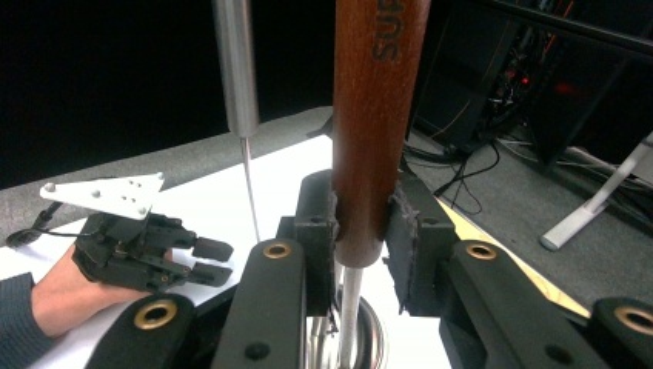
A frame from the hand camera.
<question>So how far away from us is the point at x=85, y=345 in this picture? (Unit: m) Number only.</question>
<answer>0.332</answer>
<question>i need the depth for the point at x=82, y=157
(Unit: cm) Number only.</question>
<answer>125.0</answer>
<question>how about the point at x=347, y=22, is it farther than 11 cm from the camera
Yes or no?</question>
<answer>no</answer>
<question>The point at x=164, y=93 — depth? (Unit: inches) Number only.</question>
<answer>50.7</answer>
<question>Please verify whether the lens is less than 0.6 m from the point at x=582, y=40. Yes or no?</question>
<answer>no</answer>
